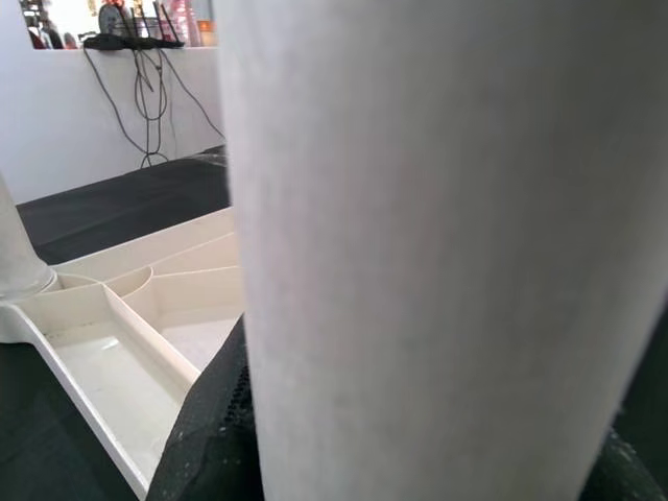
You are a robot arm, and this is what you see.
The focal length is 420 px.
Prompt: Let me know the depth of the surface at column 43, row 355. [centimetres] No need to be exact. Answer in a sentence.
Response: Its depth is about 25 cm.

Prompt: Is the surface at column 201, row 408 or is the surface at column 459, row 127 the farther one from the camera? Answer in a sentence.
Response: The surface at column 201, row 408 is further.

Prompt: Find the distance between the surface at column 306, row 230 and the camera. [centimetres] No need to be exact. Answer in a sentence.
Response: I'd estimate 5 cm.

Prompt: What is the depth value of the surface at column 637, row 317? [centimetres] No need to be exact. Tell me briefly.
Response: Close to 6 cm.

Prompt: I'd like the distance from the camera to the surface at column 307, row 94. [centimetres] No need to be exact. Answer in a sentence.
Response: It's roughly 5 cm from the lens.

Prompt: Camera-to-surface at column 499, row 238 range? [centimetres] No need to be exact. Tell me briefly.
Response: Depth: 5 cm.

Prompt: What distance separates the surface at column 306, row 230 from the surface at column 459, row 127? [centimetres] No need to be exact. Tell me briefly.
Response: Looks like 2 cm.

